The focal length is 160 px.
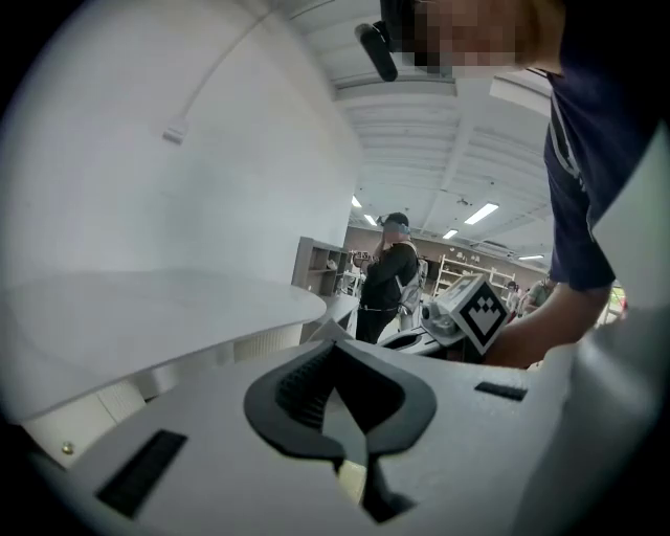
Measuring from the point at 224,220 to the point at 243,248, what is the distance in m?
0.197

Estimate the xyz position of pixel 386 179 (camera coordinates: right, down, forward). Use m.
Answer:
(0.976, -1.656, 2.663)

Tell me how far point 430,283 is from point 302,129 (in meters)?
5.225

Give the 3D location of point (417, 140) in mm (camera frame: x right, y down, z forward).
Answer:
(1026, -1582, 1522)

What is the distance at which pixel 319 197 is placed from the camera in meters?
1.384

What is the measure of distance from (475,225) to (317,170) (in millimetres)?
4243

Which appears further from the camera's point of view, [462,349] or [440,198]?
[440,198]

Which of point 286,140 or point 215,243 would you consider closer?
point 215,243

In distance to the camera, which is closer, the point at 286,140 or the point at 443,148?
the point at 286,140

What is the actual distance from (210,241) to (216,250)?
0.056 m

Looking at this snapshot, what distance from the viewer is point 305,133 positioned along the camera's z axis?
38.71 inches

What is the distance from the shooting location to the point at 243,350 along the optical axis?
0.500 m

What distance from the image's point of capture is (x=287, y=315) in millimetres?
481

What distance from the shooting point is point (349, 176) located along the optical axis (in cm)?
181.2

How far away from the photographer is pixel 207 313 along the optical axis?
0.353 m

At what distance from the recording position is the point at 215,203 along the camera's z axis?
0.623 metres

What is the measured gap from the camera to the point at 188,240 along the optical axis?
0.556 metres

